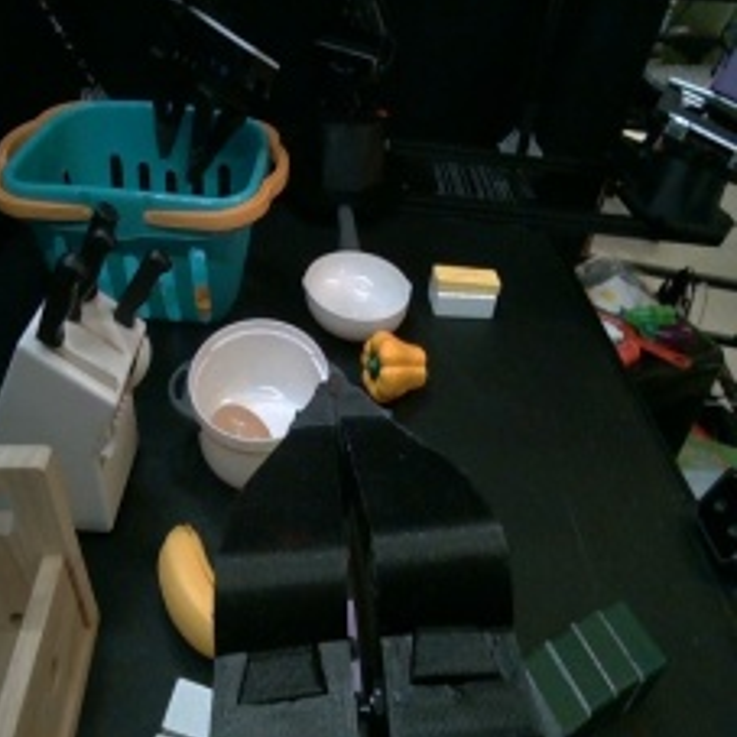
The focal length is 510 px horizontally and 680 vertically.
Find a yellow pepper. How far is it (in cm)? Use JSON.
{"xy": [391, 365], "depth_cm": 44.9}
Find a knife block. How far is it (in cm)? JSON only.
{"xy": [76, 397], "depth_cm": 29.6}
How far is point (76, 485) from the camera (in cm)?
32.8
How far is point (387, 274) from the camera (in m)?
0.552
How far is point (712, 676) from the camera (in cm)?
33.3
